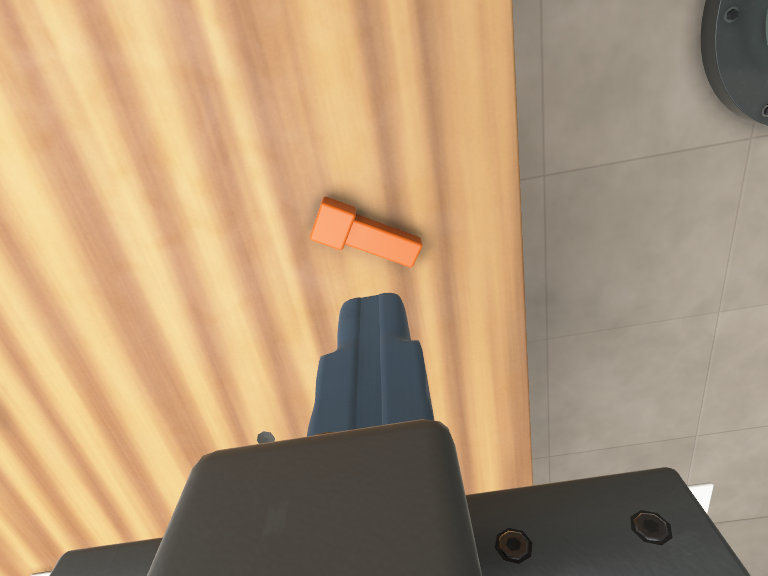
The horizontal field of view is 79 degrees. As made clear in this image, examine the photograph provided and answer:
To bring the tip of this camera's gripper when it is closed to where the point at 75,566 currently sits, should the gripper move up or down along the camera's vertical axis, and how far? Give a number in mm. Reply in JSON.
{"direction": "down", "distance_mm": 28}

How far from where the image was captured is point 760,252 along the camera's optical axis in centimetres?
114.7

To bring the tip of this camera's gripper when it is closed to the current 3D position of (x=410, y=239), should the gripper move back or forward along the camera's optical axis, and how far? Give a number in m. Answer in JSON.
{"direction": "forward", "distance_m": 0.136}

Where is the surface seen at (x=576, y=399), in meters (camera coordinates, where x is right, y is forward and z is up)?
(0.560, 1.357, -0.324)

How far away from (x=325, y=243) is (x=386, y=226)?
0.040 meters

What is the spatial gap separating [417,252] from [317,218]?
66 millimetres

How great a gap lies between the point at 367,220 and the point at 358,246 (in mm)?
17

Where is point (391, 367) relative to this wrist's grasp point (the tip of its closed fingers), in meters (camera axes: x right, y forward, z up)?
(0.004, -0.043, -0.005)

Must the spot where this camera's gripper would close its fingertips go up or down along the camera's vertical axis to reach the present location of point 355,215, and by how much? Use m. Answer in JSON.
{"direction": "up", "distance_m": 0.058}

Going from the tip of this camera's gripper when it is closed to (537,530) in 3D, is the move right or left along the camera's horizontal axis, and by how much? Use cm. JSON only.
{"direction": "right", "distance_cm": 2.3}

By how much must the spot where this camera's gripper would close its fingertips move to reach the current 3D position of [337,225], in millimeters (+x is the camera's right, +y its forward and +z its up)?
(-26, 126, 52)

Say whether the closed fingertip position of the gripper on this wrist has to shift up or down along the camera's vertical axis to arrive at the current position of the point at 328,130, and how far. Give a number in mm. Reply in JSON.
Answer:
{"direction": "up", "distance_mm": 107}

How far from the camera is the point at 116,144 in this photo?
275 millimetres

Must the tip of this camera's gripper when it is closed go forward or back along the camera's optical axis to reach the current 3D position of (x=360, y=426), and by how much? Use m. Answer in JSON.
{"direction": "back", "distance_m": 0.058}

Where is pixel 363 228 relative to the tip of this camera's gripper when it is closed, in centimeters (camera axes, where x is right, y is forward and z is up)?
(-1.1, 13.0, 5.1)

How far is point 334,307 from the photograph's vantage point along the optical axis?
0.330 meters

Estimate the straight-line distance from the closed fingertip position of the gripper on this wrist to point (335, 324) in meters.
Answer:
0.182

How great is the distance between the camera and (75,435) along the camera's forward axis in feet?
1.251

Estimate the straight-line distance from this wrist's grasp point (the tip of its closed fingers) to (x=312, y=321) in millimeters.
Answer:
184

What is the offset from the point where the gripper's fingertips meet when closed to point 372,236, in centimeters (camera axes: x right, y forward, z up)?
(-0.5, 13.2, 4.6)
